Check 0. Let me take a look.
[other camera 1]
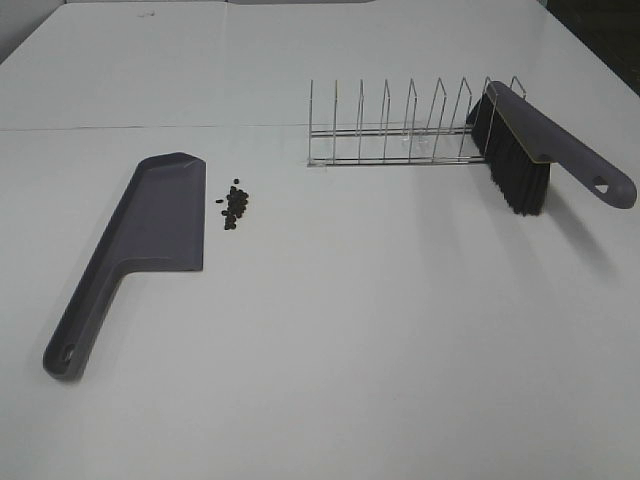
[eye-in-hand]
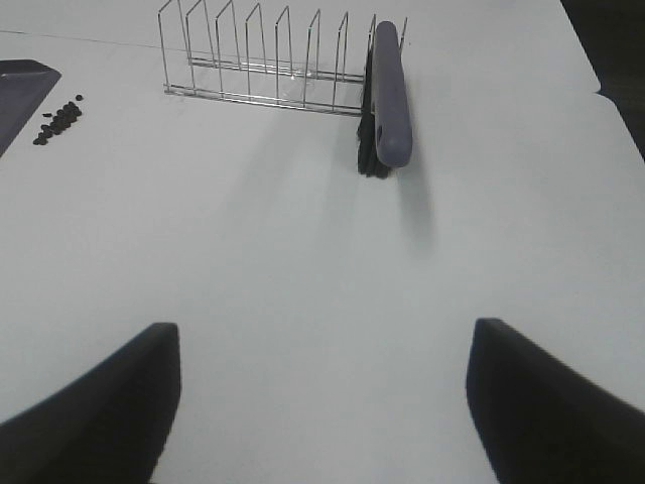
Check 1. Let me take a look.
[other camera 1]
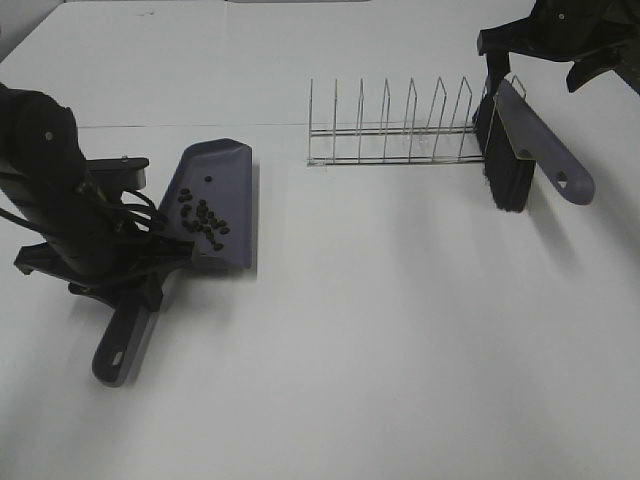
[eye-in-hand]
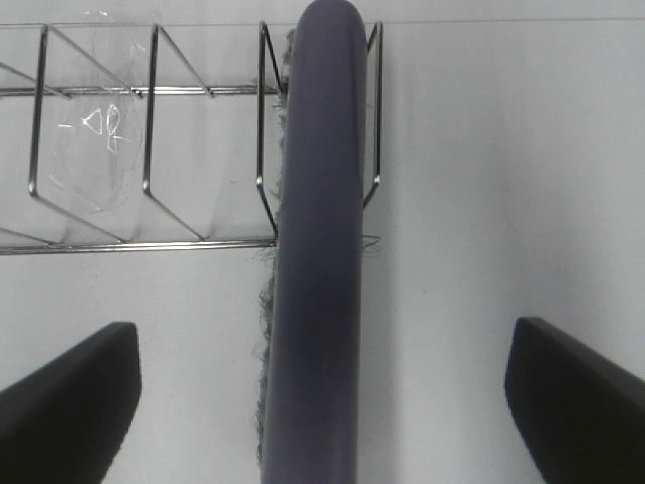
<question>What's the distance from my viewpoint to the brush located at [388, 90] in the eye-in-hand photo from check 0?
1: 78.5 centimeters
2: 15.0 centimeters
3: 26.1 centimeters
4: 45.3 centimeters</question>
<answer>4: 45.3 centimeters</answer>
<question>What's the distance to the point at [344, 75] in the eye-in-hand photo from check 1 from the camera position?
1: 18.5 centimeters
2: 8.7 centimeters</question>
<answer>1: 18.5 centimeters</answer>
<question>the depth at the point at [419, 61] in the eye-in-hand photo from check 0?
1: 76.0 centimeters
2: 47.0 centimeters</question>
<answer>1: 76.0 centimeters</answer>
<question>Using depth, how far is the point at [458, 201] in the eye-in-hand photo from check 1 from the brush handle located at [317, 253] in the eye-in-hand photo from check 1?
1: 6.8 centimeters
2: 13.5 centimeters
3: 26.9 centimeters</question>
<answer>2: 13.5 centimeters</answer>
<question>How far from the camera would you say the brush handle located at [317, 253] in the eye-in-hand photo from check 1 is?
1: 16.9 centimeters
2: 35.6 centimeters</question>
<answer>1: 16.9 centimeters</answer>
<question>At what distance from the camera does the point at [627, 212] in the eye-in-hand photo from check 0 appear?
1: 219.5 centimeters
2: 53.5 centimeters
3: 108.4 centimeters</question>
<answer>2: 53.5 centimeters</answer>
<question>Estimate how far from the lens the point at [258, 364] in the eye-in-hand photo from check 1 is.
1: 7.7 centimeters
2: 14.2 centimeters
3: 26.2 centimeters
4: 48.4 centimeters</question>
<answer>3: 26.2 centimeters</answer>
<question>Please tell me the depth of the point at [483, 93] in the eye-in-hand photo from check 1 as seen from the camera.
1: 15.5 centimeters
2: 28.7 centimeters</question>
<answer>2: 28.7 centimeters</answer>
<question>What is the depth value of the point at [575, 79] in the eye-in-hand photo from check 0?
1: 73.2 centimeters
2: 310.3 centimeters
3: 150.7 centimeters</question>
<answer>1: 73.2 centimeters</answer>
